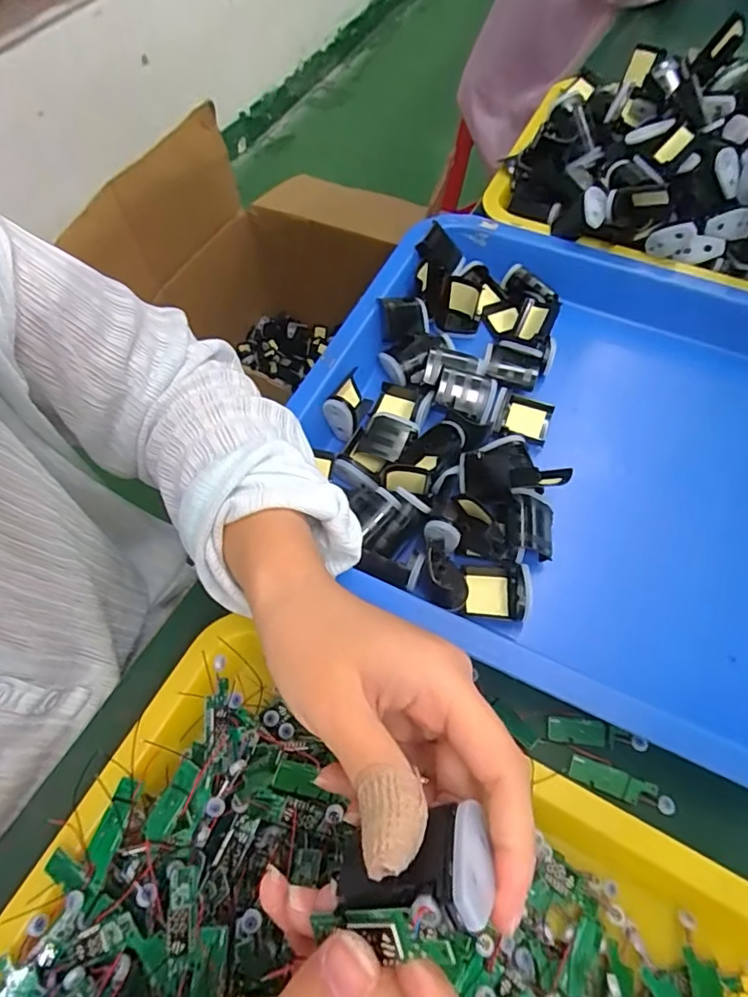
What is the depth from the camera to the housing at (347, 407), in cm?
38.3
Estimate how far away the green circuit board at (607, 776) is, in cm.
28.2
